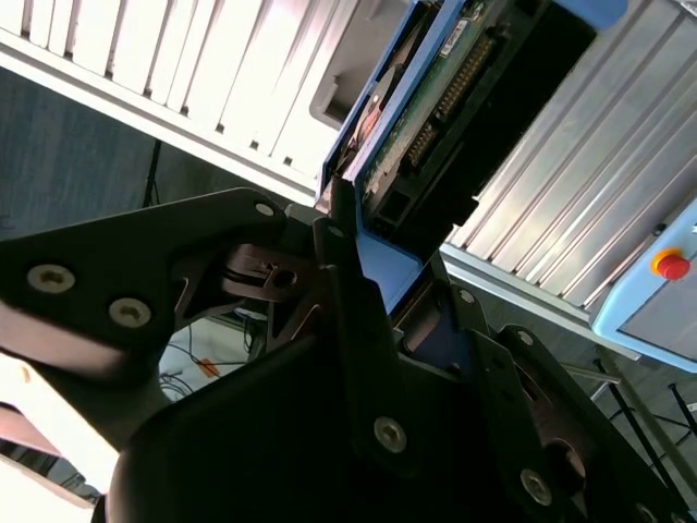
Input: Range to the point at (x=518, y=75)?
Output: It's about 106mm away.
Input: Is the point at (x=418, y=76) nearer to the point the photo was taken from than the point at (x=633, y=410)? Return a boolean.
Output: true
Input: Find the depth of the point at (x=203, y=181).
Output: It's about 1355mm away.
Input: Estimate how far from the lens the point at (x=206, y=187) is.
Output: The camera is 1366mm from the point at (x=206, y=187).
